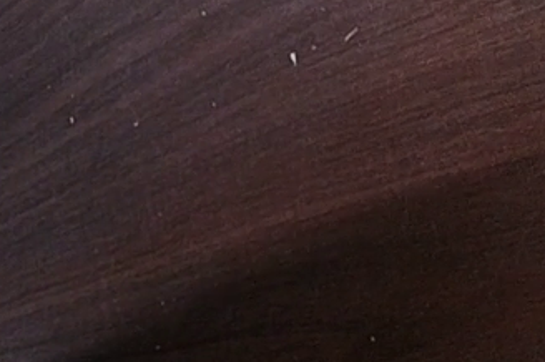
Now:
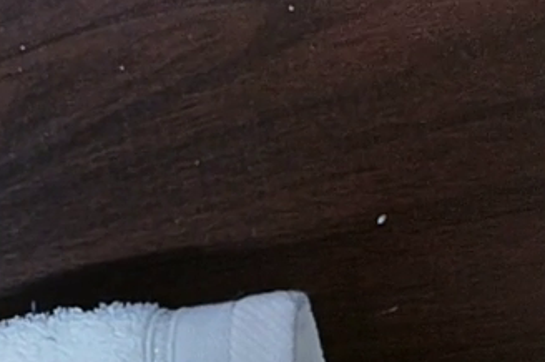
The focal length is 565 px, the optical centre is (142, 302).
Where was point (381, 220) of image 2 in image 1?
out of view
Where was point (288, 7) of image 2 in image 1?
[370, 338]
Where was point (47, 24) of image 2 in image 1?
[178, 331]
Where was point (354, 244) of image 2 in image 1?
out of view
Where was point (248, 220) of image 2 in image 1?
out of view
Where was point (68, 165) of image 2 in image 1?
out of view
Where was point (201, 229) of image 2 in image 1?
out of view
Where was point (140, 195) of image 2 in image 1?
out of view
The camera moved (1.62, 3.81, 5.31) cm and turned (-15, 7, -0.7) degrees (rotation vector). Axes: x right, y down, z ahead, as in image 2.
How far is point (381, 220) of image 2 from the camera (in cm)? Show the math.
Same point in image 1: out of view, so can't triangulate
Estimated depth ≈ 11.8 cm
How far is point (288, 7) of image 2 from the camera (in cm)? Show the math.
Same point in image 1: (370, 338)
Lens distortion: too large to triangulate
Estimated depth ≈ 12.0 cm
